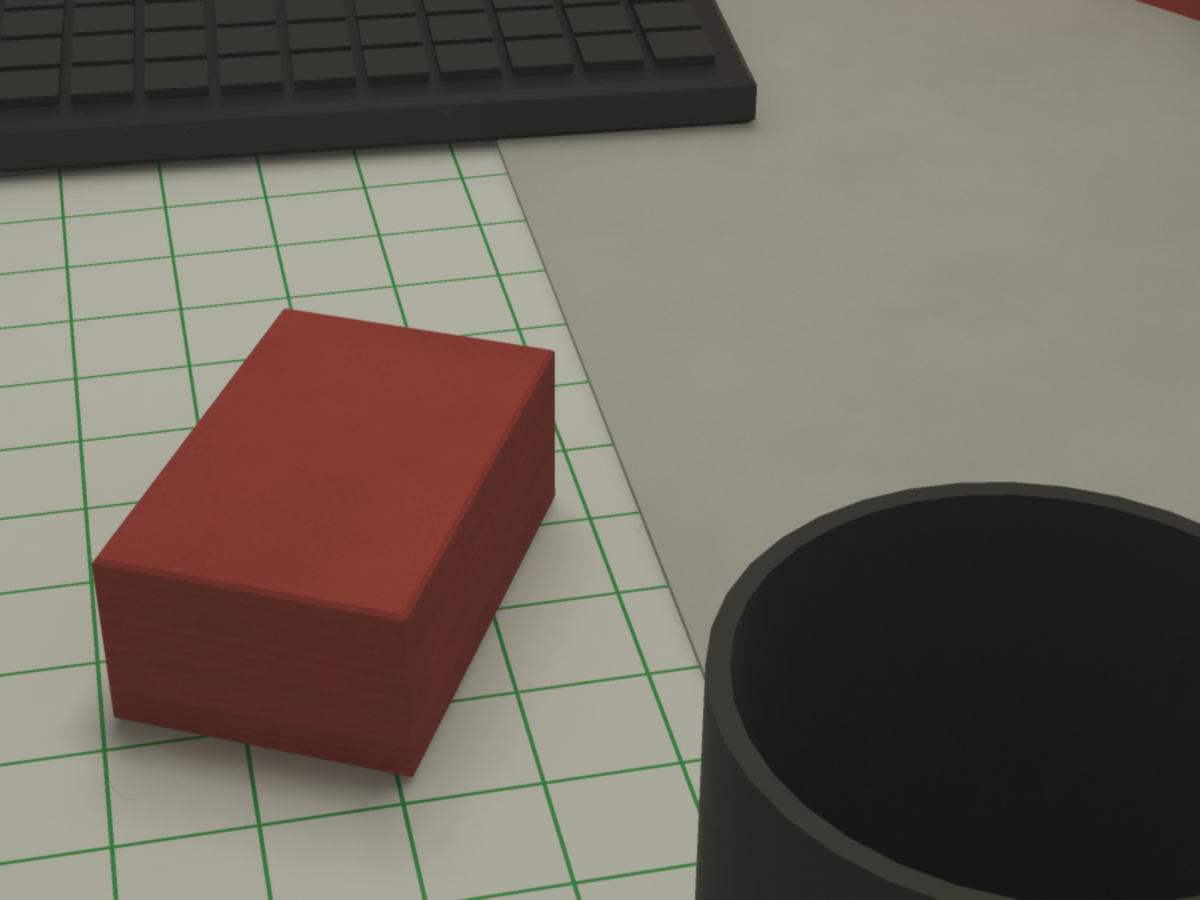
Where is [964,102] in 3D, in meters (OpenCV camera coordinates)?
(0.099, -0.094, 0.635)

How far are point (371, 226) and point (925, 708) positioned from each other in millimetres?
277

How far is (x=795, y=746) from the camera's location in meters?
0.331

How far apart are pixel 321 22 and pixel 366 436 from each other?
232 mm

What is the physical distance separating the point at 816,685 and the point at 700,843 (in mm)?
37

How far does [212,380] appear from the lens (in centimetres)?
52.1

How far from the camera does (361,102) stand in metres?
0.601

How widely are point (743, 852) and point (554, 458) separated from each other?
0.206 m

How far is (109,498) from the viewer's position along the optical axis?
483 millimetres

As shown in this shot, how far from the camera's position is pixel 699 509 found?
0.479 metres

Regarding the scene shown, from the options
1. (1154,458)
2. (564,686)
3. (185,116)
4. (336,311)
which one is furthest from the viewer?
(185,116)

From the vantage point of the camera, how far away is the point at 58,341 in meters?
0.534

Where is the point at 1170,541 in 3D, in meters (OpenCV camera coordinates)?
(0.077, 0.012, 0.315)

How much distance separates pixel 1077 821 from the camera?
348mm

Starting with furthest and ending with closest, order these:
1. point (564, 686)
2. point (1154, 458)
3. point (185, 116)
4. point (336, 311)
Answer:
point (185, 116), point (336, 311), point (1154, 458), point (564, 686)

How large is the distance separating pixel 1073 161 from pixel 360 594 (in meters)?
0.283

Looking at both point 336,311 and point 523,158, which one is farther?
point 523,158

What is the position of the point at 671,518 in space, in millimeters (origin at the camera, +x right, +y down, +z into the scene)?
(15, 14, 476)

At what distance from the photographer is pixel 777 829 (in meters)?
0.269

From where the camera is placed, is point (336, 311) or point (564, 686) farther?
point (336, 311)

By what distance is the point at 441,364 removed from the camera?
0.458m

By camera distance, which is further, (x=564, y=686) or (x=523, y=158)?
(x=523, y=158)

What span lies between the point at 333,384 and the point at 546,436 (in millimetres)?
45
